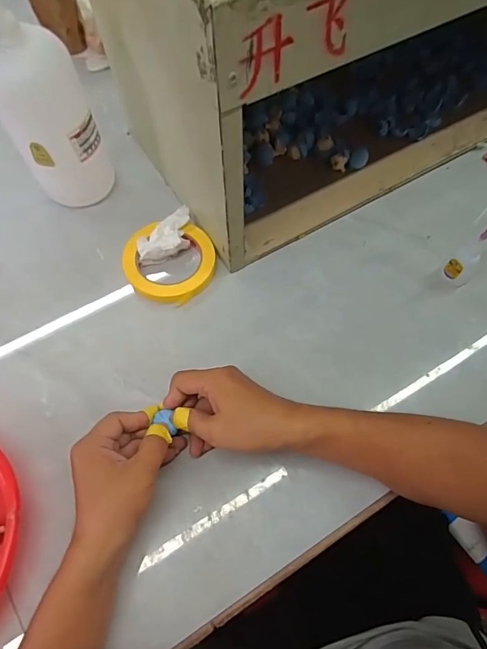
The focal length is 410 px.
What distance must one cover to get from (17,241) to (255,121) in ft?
1.144

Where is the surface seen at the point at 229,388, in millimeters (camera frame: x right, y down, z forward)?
(-12, 61, 374)

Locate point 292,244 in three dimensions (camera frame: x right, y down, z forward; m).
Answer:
(0.065, -0.098, 0.535)

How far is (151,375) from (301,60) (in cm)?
32.6

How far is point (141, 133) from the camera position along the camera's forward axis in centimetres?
57.6

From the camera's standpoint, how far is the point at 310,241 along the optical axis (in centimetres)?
53.7

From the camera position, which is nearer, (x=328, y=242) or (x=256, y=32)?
(x=256, y=32)

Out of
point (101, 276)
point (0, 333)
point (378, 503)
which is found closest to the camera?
point (378, 503)

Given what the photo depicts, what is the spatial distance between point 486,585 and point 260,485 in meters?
0.492

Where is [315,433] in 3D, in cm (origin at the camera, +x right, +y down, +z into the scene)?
(6.5, 9.9, 35.2)

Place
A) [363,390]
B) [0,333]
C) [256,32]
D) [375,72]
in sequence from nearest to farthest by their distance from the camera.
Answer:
[256,32] < [363,390] < [0,333] < [375,72]

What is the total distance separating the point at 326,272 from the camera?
0.520m

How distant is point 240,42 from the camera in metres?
0.302

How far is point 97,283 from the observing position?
0.532 metres

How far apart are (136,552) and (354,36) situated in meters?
0.483

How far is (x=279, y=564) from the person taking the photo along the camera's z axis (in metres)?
0.368

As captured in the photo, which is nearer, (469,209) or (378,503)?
(378,503)

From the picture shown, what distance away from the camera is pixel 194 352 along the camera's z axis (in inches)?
18.56

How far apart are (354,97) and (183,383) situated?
49.5 cm

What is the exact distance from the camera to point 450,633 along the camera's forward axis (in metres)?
0.413

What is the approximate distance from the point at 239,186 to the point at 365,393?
25.0cm

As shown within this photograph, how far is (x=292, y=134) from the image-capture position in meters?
0.585

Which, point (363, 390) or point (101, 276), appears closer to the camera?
point (363, 390)
